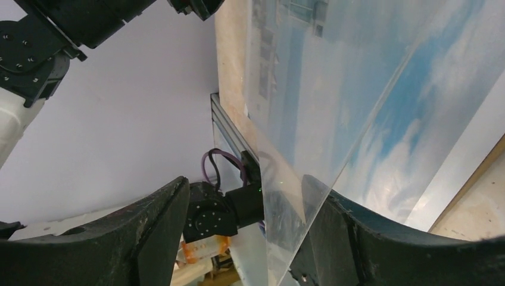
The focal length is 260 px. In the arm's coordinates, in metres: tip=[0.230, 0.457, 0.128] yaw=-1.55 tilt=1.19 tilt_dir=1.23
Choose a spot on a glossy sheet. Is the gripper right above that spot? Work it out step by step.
Glossy sheet: at (372, 72)
Where the gripper would land: (381, 144)
Gap right in the image ≈ -0.021 m
Gap up in the image ≈ 0.047 m
Image right, in the arm's axes = (cos(yaw), sin(yaw)) = (cos(-1.55), sin(-1.55)) = (0.021, -1.000)
Image up, in the arm's axes = (-sin(yaw), cos(yaw)) = (1.000, 0.021)
Move = gap right × image right + gap up × image up = -0.021 × (0.021, -1.000) + 0.047 × (1.000, 0.021) = (0.047, 0.022) m
Goal = tip + move = (0.230, 0.457) + (0.047, 0.022) = (0.277, 0.479) m
Length of the move = √(0.047² + 0.022²) = 0.052 m
Lined up (within 0.02 m)? 0.052 ≥ 0.02, so no
